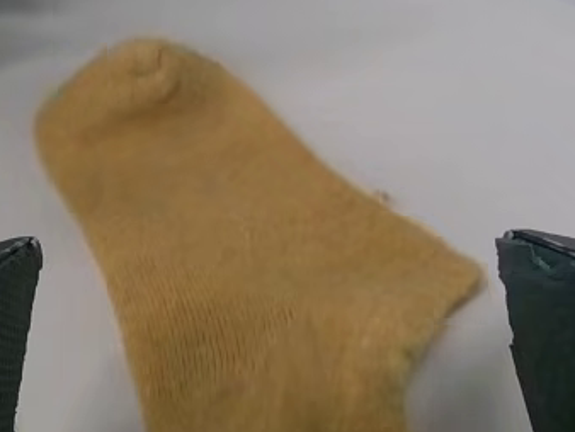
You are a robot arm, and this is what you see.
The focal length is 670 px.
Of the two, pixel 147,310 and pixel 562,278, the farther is pixel 147,310.
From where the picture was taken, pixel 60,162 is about 19.7 centimetres away.
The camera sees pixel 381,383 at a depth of 14.4 centimetres.
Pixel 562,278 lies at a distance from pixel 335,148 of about 13.9 centimetres.
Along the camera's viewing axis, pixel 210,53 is 25.5 centimetres out.
